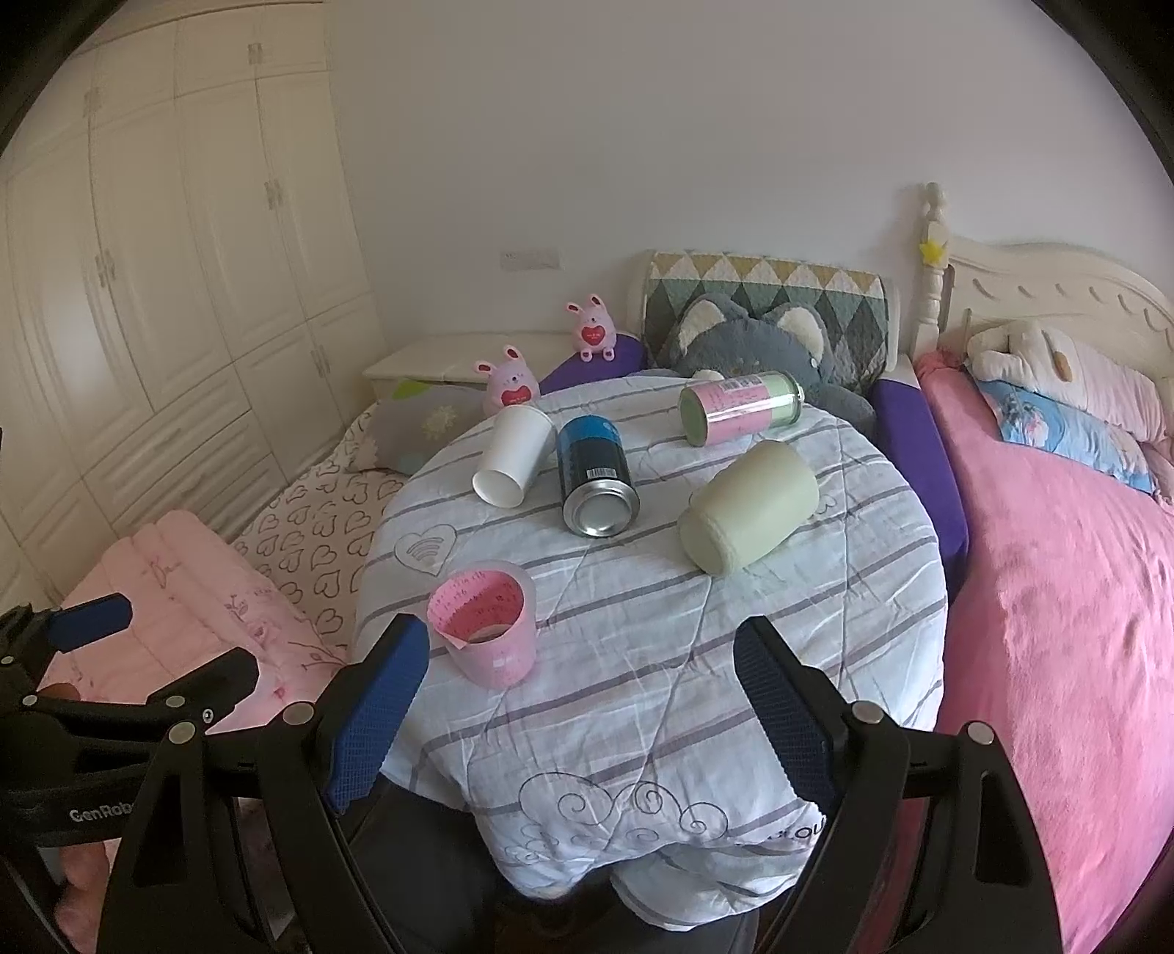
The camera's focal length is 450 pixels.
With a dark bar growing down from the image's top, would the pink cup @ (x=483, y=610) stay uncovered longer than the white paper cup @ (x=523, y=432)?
Yes.

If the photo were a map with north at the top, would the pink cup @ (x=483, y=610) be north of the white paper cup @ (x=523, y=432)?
No.

